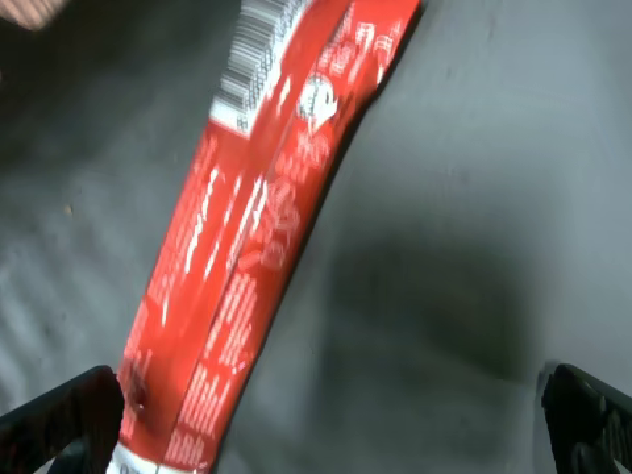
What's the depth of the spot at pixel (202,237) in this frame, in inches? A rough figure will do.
4 in

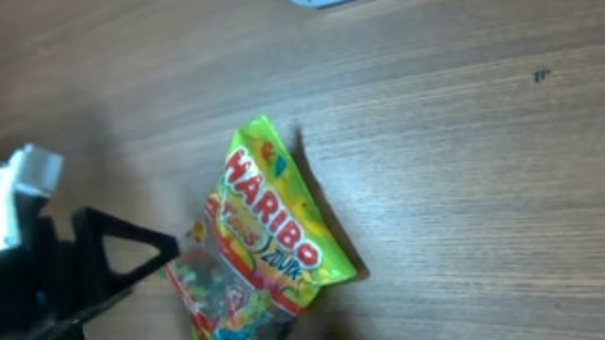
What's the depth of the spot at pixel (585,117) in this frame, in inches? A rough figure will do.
14 in

